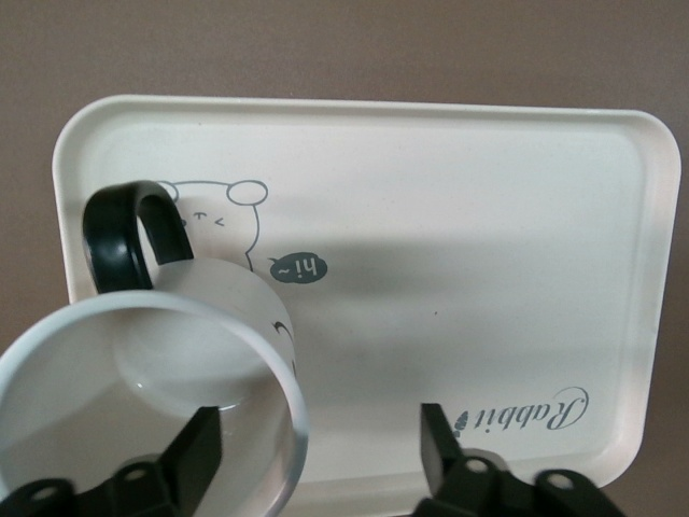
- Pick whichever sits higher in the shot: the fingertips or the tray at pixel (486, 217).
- The tray at pixel (486, 217)
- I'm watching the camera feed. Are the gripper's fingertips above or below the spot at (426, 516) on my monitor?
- Above
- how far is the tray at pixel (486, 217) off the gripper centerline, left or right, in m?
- 0.084 metres right
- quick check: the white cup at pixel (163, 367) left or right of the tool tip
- Left
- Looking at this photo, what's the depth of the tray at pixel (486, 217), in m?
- 0.223 metres
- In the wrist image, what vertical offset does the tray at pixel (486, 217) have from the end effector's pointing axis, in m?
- 0.081 metres up
